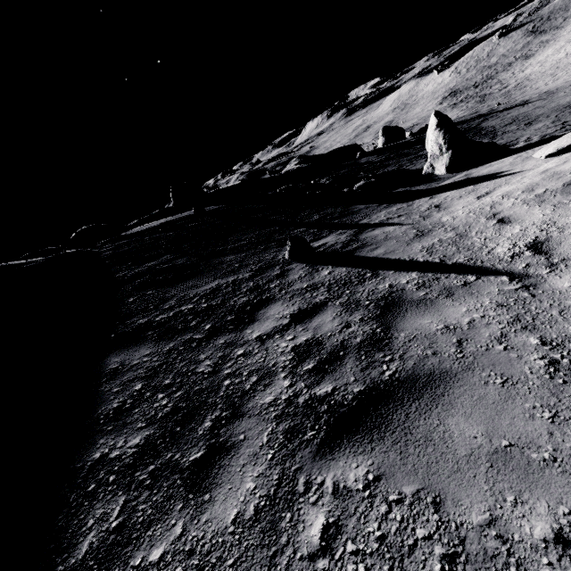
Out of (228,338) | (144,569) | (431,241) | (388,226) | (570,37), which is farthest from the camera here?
(570,37)

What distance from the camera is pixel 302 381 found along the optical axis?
2947 mm

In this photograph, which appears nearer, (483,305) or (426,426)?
(426,426)

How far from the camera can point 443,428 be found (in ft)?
6.82

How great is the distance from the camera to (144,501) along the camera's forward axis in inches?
86.4

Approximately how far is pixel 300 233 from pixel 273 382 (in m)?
6.48

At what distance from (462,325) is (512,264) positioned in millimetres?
1636

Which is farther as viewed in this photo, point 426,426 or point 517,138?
point 517,138

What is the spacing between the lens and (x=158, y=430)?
281 centimetres

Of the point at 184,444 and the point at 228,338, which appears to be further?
the point at 228,338

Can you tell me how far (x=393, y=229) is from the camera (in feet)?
22.3

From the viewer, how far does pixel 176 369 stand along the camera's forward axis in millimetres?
3664

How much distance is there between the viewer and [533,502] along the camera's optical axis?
1.57 metres

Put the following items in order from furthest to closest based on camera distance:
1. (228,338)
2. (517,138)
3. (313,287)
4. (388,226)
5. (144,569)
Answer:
(517,138)
(388,226)
(313,287)
(228,338)
(144,569)

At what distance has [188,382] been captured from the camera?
3.39 m

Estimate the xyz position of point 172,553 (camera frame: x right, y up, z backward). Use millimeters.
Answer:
(-723, -1717, -1828)

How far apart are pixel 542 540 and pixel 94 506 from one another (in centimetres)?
293

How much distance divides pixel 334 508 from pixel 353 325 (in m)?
2.11

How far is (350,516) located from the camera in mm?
1746

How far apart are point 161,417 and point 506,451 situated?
294cm

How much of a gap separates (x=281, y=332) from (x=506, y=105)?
45.1 m

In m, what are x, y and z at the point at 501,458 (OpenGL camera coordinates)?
(1.37, -1.09, -1.80)

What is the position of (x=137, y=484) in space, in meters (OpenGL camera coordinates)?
(-1.21, -1.62, -2.34)
